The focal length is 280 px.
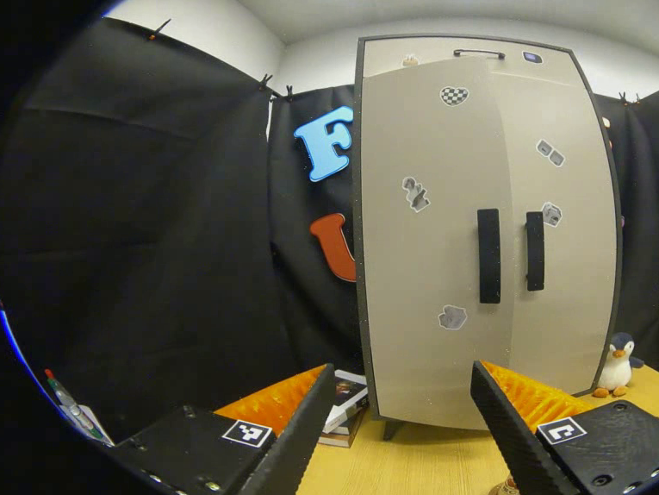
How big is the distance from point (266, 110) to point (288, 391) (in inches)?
46.22

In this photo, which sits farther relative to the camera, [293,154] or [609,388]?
[293,154]

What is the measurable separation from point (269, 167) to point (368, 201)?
2.639 ft

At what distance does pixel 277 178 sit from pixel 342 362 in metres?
0.955

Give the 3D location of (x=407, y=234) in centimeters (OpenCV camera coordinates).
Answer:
(11.4, -2.1, 40.2)

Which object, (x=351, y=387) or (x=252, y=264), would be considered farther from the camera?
(x=252, y=264)

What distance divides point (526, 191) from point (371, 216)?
0.248 metres

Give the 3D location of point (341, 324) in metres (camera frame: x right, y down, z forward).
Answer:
(0.039, 0.374, 1.166)

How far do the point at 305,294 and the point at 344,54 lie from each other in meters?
1.489

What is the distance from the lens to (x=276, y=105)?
1.076 meters

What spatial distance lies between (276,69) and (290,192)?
1.046m

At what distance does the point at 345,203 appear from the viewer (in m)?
1.092

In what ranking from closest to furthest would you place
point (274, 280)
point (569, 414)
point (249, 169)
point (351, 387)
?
point (569, 414)
point (351, 387)
point (249, 169)
point (274, 280)

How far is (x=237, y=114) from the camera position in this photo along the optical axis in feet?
2.865

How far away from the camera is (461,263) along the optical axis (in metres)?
0.356

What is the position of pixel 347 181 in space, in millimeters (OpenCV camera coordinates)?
(63, -294, 1076)

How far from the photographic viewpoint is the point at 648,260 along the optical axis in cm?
54.2

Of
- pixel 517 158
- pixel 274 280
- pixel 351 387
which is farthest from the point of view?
pixel 274 280

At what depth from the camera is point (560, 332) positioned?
341mm

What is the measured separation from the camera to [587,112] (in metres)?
0.284

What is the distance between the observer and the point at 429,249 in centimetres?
38.2

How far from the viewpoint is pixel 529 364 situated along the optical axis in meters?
0.360

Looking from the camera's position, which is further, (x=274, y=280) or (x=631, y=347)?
(x=274, y=280)
